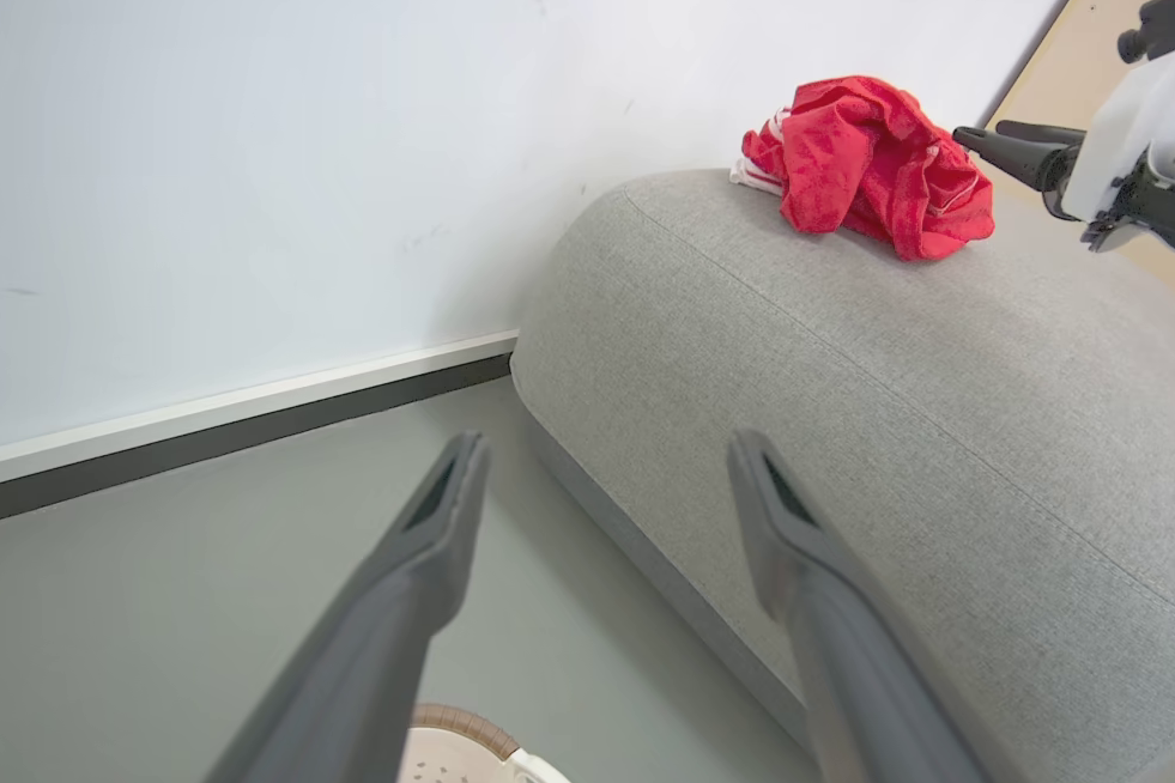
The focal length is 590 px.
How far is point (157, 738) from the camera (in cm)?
37.8
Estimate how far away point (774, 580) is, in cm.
8.4
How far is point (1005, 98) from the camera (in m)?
1.458
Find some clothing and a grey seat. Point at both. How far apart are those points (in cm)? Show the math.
Clothing: at (861, 165), depth: about 42.9 cm
Grey seat: at (979, 390), depth: about 36.9 cm
Difference in the image plane: about 17.5 cm
Depth difference = 42.9 - 36.9 = 6.0 cm
Straight-line distance = sqrt(difference in the image plane^2 + depth difference^2) = sqrt(17.5^2 + 6.0^2) = 18.5 cm
